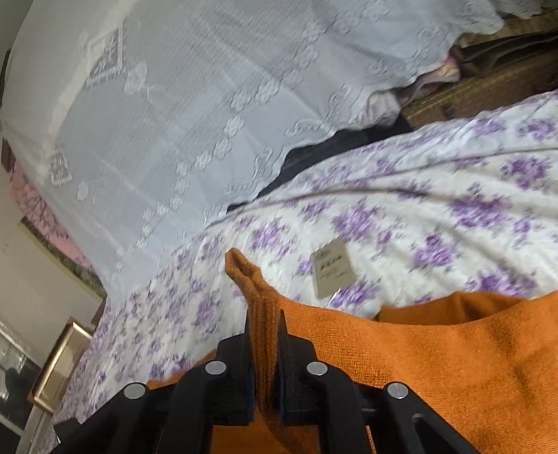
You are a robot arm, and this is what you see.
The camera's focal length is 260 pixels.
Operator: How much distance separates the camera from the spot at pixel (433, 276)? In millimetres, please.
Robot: roughly 210 mm
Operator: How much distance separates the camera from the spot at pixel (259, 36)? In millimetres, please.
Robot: roughly 421 mm
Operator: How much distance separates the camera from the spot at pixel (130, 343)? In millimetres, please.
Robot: roughly 539 mm
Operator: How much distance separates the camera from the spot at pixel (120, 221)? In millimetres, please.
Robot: roughly 763 mm
